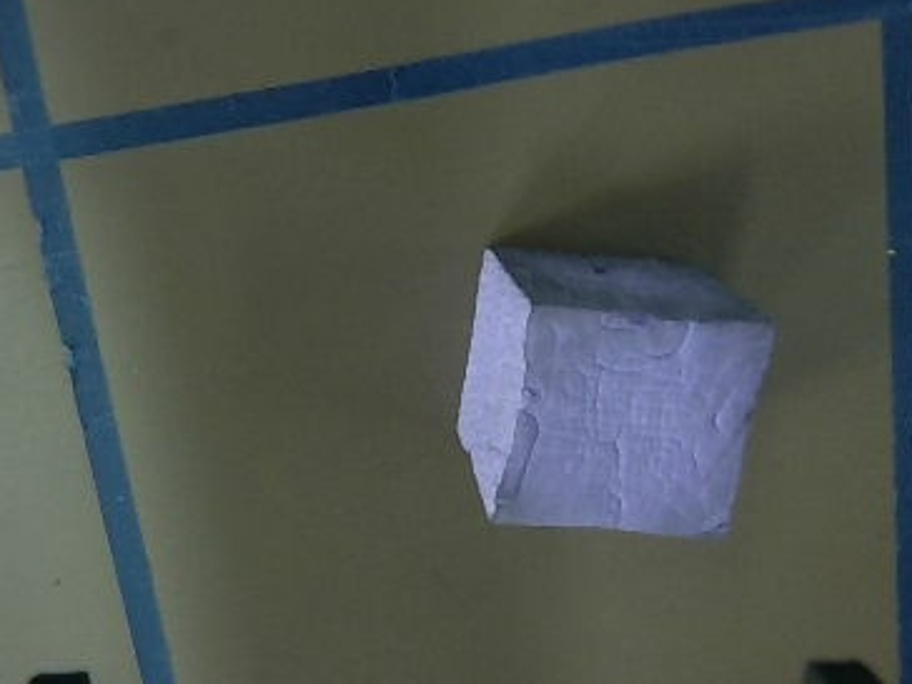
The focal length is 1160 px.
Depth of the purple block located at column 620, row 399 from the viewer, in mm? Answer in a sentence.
Along the camera's viewing axis, the purple block located at column 620, row 399 is 298 millimetres out.
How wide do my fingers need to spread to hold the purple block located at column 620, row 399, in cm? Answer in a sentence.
Edge to edge, the purple block located at column 620, row 399 spans 8.1 centimetres.
